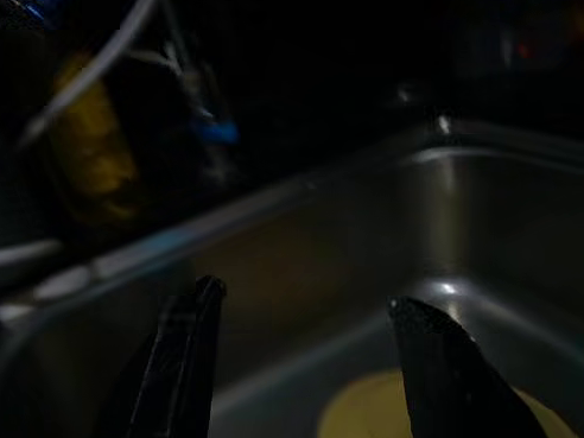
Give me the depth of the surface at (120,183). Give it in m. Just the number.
0.480
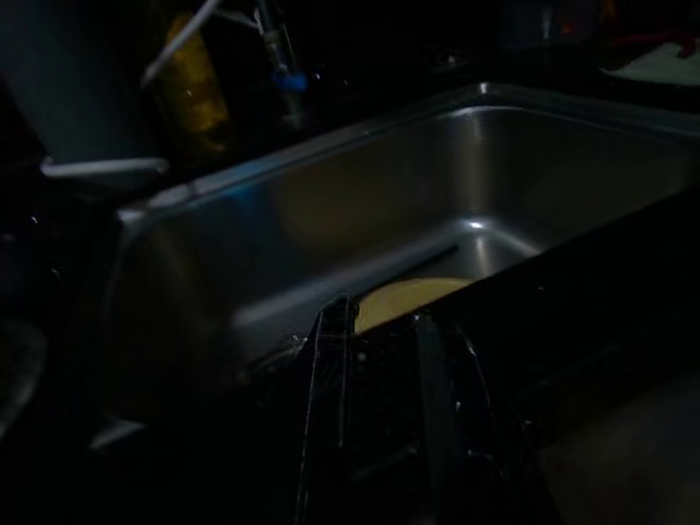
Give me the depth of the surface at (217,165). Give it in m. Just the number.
0.530
